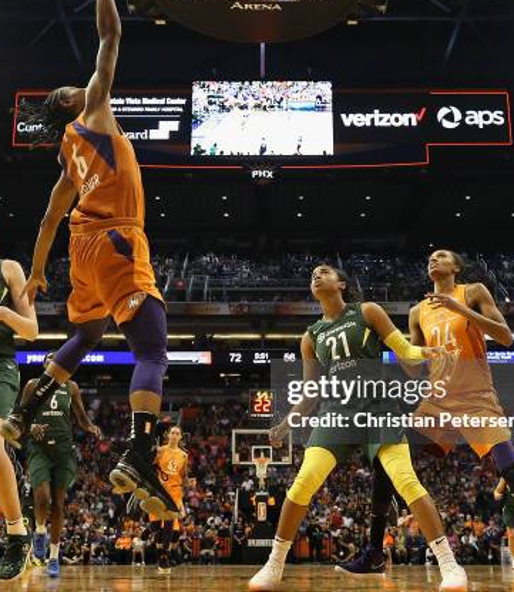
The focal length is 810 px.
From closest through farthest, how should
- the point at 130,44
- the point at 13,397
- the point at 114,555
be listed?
the point at 13,397, the point at 114,555, the point at 130,44

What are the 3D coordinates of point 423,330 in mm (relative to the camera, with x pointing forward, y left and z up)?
(5516, -1129, -234)

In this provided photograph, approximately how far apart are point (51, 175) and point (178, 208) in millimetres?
4709

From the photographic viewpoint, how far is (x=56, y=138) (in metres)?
4.06

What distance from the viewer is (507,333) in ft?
16.7

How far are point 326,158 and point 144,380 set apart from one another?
16784mm

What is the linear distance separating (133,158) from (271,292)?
74.4ft

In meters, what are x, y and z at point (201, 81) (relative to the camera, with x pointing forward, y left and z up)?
(20.08, 1.39, 5.38)

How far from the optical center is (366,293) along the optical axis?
25665 millimetres

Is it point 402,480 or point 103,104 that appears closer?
point 103,104

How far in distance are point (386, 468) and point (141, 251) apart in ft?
7.51

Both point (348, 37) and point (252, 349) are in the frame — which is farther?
point (252, 349)

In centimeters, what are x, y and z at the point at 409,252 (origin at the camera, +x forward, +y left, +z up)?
(3024, -569, 163)

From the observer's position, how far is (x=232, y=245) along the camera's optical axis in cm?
3044

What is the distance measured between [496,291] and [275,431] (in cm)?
2191

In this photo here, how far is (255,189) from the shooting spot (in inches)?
1013

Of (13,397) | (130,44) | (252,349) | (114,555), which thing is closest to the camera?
(13,397)

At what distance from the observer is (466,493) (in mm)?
21196

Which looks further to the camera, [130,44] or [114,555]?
[130,44]

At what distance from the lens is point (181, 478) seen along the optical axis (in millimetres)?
11476

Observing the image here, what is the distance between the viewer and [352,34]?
2290 cm

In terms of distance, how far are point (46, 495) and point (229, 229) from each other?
882 inches

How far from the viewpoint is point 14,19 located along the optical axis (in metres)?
20.5
